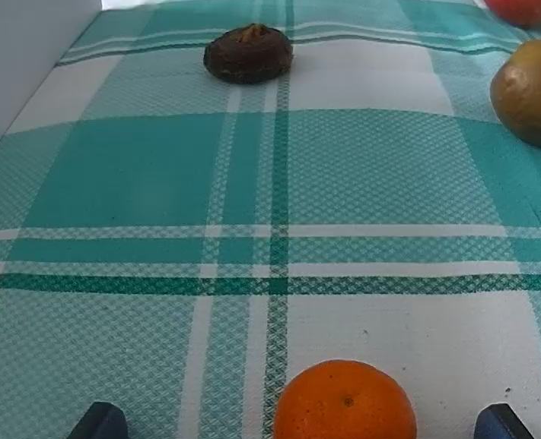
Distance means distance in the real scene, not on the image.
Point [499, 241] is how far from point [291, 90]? ~121 millimetres
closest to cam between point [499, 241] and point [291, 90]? Point [499, 241] is nearer.
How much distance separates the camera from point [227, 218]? 161 millimetres from the camera.
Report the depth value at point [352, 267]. That's 144 millimetres.
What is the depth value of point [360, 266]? It's about 143 millimetres away.
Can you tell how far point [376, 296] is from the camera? About 135 millimetres.
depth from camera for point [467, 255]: I'd say 144 millimetres.
